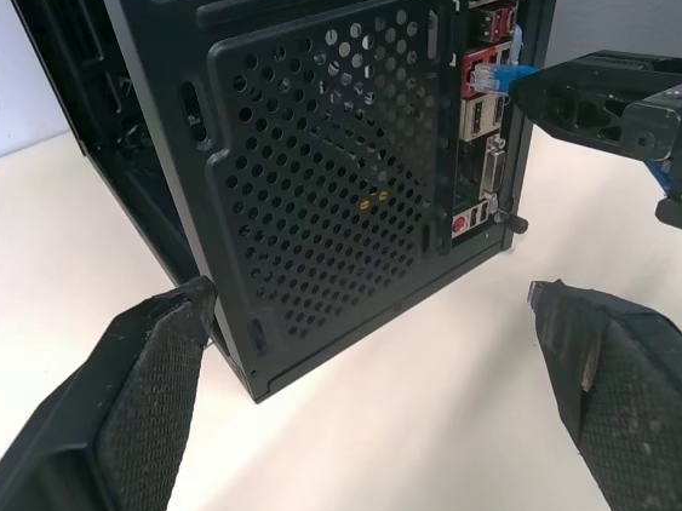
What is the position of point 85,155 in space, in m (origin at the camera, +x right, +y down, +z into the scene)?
(-0.262, -0.103, 0.482)

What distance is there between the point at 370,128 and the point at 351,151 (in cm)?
1.2

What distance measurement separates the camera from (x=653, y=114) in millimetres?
121

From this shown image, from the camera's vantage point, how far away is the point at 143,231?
35.5cm

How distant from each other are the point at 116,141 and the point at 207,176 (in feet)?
1.16

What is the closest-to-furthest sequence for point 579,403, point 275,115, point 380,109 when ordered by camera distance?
point 579,403 → point 275,115 → point 380,109

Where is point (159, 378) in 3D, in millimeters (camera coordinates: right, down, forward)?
(-28, 19, 74)

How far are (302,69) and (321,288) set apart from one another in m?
0.10

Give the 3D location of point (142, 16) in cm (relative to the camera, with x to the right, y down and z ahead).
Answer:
(-5.5, -6.6, 12.9)

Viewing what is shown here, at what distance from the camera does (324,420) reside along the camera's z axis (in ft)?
0.76

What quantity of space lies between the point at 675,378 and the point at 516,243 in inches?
10.67

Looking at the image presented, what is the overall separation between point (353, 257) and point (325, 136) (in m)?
0.07

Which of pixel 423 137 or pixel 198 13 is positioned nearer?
pixel 198 13

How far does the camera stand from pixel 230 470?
8.49 inches

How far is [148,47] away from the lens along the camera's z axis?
134mm

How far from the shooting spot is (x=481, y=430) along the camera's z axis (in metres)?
0.22

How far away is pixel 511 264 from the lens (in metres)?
0.31

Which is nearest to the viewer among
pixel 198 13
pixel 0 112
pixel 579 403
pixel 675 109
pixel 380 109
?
pixel 579 403

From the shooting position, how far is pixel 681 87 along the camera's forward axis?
5.08 inches

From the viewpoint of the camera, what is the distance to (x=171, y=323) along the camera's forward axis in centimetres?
8.1

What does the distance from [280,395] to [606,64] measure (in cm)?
20.1

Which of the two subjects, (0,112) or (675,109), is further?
(0,112)

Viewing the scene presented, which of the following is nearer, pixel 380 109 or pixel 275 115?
pixel 275 115
